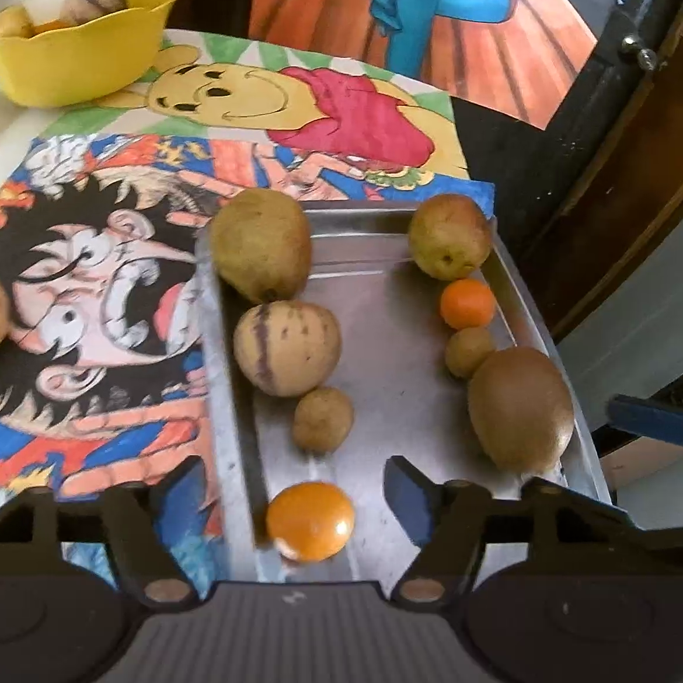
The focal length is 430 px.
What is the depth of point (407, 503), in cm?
11.1
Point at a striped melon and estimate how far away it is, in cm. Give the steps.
Location: (286, 348)
Edges: (233, 354), (341, 344)
Size in pixels = √((341 - 233)² + (354 - 344)²) = 108 px
Actual size ≈ 4.8 cm
Distance from the camera = focal length × actual size / size in pixels = 430 × 4.8 / 108 = 19.1 cm
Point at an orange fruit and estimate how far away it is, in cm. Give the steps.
Location: (310, 521)
Edges: (268, 537), (353, 506)
Size in pixels = √((353 - 268)² + (537 - 506)²) = 90 px
Actual size ≈ 3.6 cm
Distance from the camera = focal length × actual size / size in pixels = 430 × 3.6 / 90 = 17.2 cm
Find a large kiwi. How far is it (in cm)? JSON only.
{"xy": [520, 408], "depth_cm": 18.2}
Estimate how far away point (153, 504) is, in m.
0.092
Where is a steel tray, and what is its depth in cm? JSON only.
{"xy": [384, 328], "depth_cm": 24.3}
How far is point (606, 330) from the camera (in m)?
0.659
